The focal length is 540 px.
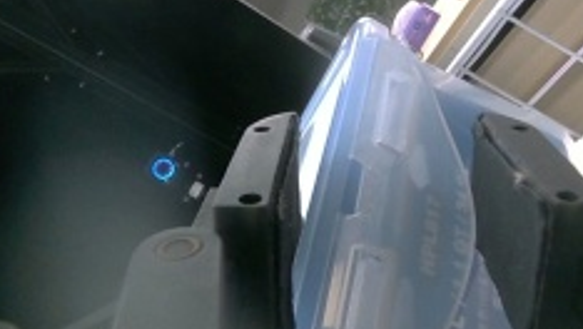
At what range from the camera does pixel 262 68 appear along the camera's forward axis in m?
1.326

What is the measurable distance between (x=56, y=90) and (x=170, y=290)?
1553 millimetres

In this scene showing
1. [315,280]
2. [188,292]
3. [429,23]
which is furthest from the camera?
[429,23]

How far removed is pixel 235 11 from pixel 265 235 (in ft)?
4.132

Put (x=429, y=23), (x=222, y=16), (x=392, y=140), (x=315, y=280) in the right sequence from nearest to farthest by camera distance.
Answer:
(x=315, y=280) → (x=392, y=140) → (x=222, y=16) → (x=429, y=23)

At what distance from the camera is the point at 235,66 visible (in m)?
1.349

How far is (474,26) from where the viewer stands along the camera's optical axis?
1.261 m

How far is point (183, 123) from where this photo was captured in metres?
1.454

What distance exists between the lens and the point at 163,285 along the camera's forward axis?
0.066m

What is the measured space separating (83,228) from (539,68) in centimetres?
120.8

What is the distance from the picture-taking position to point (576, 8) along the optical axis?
1.197 metres

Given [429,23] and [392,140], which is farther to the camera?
[429,23]

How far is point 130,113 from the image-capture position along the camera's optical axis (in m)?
1.491

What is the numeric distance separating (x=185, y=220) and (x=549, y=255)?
145.1 cm

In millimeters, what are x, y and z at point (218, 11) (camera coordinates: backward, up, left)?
(-1288, 366, 173)

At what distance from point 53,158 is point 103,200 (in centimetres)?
16.3

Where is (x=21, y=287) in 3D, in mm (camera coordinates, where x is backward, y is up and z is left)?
(-1282, -272, 598)

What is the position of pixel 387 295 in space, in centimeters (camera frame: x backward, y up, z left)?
(-9.2, -2.2, -1.6)

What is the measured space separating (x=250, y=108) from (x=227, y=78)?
95mm

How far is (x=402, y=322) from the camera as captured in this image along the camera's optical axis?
9.1cm

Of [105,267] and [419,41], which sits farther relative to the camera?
[419,41]

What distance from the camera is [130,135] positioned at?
1.516 metres

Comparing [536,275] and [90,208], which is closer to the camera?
[536,275]
